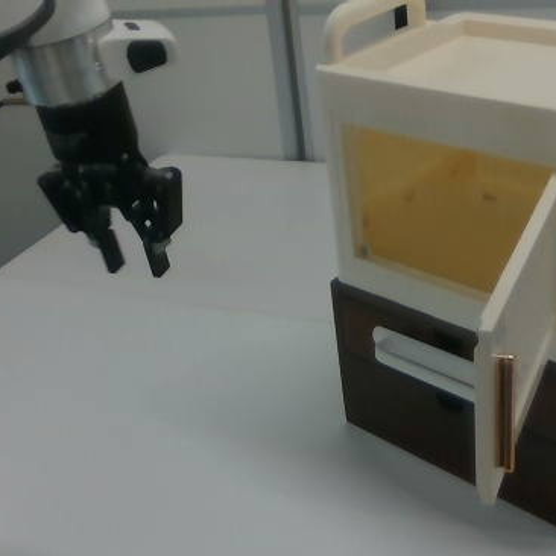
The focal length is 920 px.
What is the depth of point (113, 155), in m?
0.77
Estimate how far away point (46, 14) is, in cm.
66.8
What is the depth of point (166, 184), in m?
0.78
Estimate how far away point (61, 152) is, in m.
0.77
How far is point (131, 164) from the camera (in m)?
0.78
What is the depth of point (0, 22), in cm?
63.3
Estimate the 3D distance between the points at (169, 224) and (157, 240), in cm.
2.8
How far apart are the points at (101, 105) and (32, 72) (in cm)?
5.8
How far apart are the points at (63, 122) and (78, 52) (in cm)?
6.1
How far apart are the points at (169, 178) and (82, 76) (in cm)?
10.9
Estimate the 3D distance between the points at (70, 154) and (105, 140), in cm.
3.2
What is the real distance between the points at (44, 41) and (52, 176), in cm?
15.4
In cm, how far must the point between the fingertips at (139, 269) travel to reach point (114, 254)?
2.8
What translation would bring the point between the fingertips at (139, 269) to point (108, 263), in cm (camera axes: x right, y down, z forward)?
-2.8, -0.5, -0.3
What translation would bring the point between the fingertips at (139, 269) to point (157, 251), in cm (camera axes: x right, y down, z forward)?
2.2, -1.3, -3.4
